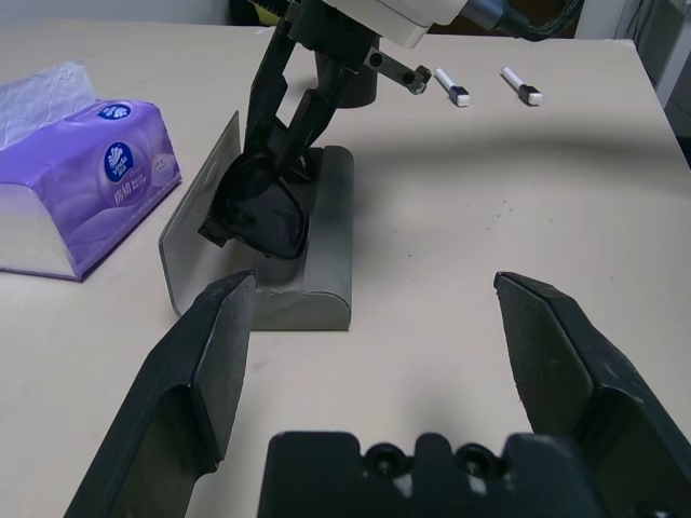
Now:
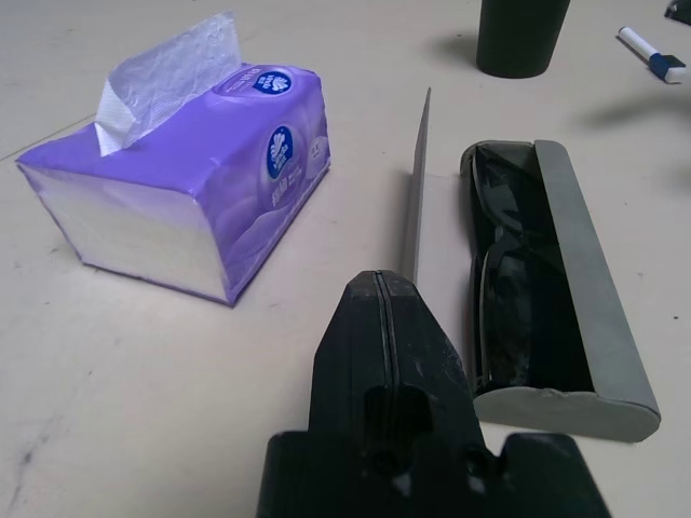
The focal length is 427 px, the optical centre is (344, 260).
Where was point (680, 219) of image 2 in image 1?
[435, 195]
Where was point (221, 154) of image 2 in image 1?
[58, 159]
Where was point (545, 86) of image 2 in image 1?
[374, 112]
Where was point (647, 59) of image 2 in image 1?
[448, 90]
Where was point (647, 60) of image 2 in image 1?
[448, 91]
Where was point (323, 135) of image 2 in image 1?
[168, 153]
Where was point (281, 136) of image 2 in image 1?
[118, 149]
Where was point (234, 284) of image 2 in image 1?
[79, 261]
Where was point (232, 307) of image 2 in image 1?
[81, 281]
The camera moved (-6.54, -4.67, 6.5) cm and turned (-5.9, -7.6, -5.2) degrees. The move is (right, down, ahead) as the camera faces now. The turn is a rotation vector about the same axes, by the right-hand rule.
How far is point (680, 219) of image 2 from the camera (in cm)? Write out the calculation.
In image 1: (435, 195)
Lens distortion: small
With the camera's turn undone = (435, 195) rotated by (5.9, 7.6, 5.2) degrees = (507, 157)
Disparity in x = 507 - 680 = -173 px
Pixels from centre = 507 - 344 = 163 px
Depth = (focal length × move right - pixels from centre × move ahead) / disparity = (427 × (-6.54) - 163 × 6.5) / (-173) = (-2792.58 - 1059.5) / (-173) = -3852.08 / (-173) = 22.3 cm
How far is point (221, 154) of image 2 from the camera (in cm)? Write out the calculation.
In image 1: (58, 159)
Lens distortion: small
With the camera's turn undone = (58, 159) rotated by (5.9, 7.6, 5.2) degrees = (138, 98)
Disparity in x = 138 - 221 = -83 px
Pixels from centre = 138 - 344 = -206 px
Depth = (focal length × move right - pixels from centre × move ahead) / disparity = (427 × (-6.54) - (-206) × 6.5) / (-83) = (-2792.58 - (-1339)) / (-83) = -1453.58 / (-83) = 17.5 cm
